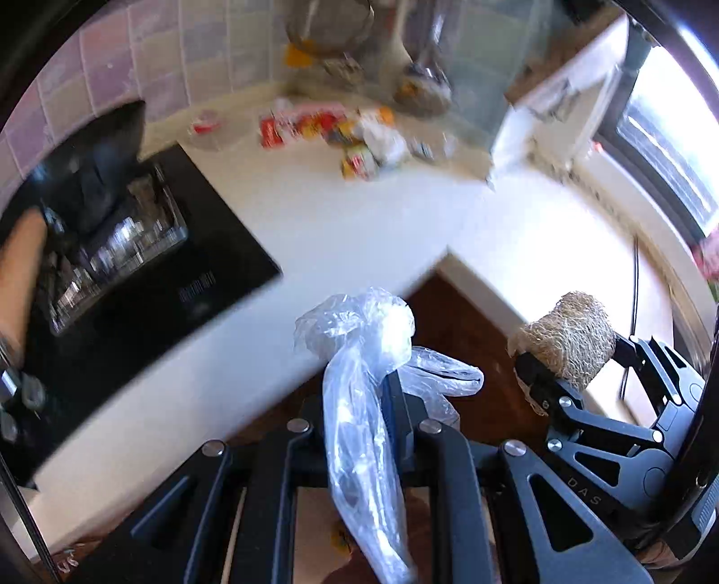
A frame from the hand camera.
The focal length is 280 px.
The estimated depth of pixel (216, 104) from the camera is 42.1 cm.
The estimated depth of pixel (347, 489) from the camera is 6.1 cm.
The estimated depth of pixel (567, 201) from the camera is 40.9 cm.
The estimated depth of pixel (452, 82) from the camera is 30.1 cm.
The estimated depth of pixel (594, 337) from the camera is 12.5 cm.
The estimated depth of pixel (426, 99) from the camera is 33.8 cm.
